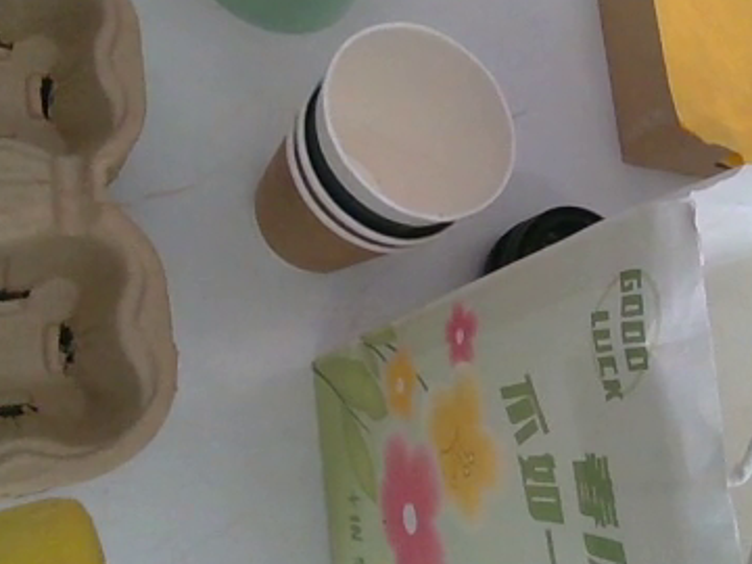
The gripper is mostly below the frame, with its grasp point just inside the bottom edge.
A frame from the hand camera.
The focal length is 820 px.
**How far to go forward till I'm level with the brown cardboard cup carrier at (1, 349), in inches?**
Looks like 7.4in.

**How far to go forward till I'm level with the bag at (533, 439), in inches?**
Looks like 5.1in.

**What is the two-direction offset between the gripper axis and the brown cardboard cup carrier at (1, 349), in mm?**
Go 191mm to the left and 101mm down.

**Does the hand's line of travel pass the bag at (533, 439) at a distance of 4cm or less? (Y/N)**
N

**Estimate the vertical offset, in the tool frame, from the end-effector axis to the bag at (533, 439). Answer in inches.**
The gripper should go 3.6in down.

